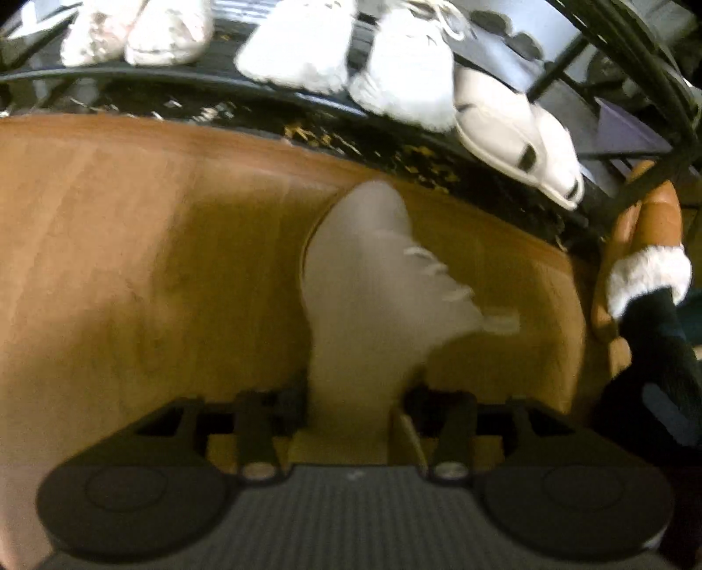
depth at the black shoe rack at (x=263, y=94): 22.7 cm
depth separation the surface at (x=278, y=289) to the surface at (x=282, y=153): 4.5 cm
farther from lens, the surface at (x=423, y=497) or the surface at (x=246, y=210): the surface at (x=246, y=210)
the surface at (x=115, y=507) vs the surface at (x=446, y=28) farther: the surface at (x=446, y=28)
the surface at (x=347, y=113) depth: 25.0 cm
